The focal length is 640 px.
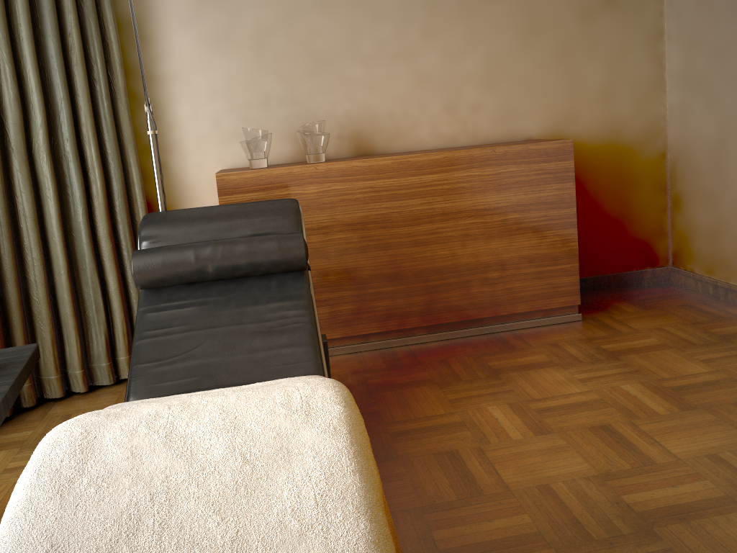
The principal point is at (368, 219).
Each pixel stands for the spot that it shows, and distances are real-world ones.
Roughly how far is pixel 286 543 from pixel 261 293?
1201 millimetres

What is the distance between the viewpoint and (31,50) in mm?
2550

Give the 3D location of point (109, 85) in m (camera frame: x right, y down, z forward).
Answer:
(-1.17, -0.60, 2.86)

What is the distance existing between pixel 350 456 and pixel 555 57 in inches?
112

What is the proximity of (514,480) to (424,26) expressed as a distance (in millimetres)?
2284

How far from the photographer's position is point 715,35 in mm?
3127

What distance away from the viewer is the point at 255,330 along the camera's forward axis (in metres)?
1.99

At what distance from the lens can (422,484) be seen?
1.84 m

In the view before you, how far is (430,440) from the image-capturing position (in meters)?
2.09

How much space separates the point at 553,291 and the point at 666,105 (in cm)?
133

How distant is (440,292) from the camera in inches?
118

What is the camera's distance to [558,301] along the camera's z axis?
3111 mm

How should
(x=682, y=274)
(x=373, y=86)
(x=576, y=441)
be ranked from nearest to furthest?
1. (x=576, y=441)
2. (x=373, y=86)
3. (x=682, y=274)

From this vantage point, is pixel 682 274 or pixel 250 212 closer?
pixel 250 212

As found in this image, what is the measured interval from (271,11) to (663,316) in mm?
2442

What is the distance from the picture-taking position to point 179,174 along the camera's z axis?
318 cm

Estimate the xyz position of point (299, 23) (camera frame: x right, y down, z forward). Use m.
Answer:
(-0.35, -0.98, 3.18)

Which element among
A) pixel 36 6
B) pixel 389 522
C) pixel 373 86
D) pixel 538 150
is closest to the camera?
pixel 389 522

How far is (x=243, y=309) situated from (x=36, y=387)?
128cm

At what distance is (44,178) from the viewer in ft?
8.59

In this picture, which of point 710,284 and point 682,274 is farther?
point 682,274

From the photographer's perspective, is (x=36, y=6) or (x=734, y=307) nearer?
(x=36, y=6)

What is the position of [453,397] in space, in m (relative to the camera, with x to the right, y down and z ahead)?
(0.32, 0.67, 2.41)
